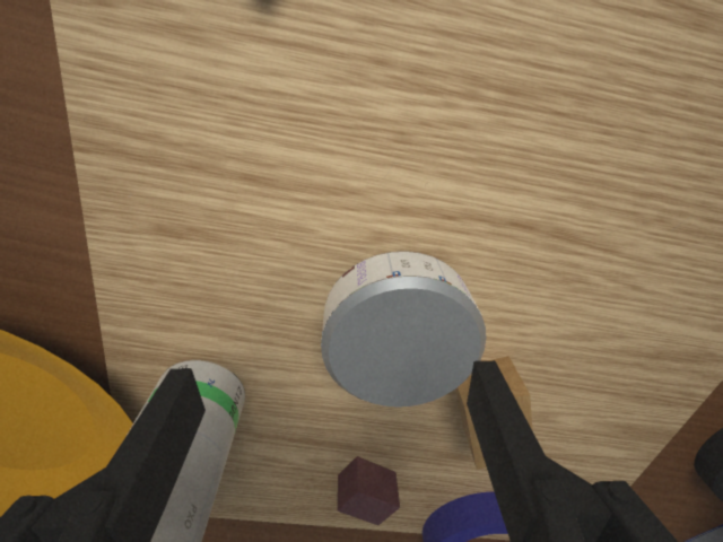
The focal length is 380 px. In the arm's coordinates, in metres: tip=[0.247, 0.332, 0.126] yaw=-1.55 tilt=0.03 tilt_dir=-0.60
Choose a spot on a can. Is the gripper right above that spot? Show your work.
Can: pixel (401, 330)
Going straight down, the gripper lands at: (339, 263)
Error right in the picture ≈ 0.030 m
Error up in the picture ≈ -0.020 m
Picture right, in the arm's axes = (cos(yaw), sin(yaw)) = (cos(-1.55), sin(-1.55)) = (0.021, -1.000)
Picture up, in the arm's axes = (-sin(yaw), cos(yaw)) = (1.000, 0.021)
Move = error right × picture right + error up × picture up = 0.030 × (0.021, -1.000) + (-0.020) × (1.000, 0.021) = (-0.019, -0.030) m
New position = tip + move = (0.247, 0.332) + (-0.019, -0.030) = (0.228, 0.302) m
Distance to move = √((-0.019)² + (-0.030)²) = 0.036 m
Lined up (within 0.02 m)? 0.036 ≥ 0.02, so no
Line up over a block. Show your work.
Block: pixel (367, 491)
Going straight down, the gripper lands at: (339, 263)
Error right in the picture ≈ 0.012 m
Error up in the picture ≈ -0.166 m
Picture right, in the arm's axes = (cos(yaw), sin(yaw)) = (cos(-1.55), sin(-1.55)) = (0.021, -1.000)
Picture up, in the arm's axes = (-sin(yaw), cos(yaw)) = (1.000, 0.021)
Move = error right × picture right + error up × picture up = 0.012 × (0.021, -1.000) + (-0.166) × (1.000, 0.021) = (-0.166, -0.015) m
New position = tip + move = (0.247, 0.332) + (-0.166, -0.015) = (0.081, 0.317) m
Distance to move = √((-0.166)² + (-0.015)²) = 0.167 m
Lined up to begin with (within 0.02 m)? 0.167 ≥ 0.02, so no
